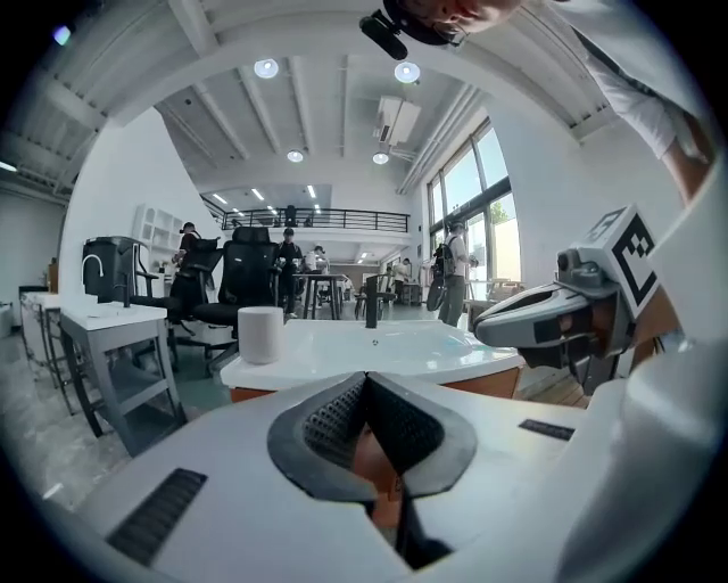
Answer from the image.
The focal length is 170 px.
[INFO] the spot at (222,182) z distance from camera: 5.5 m
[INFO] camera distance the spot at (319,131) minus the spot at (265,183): -1.0 m
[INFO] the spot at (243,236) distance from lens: 1.4 m
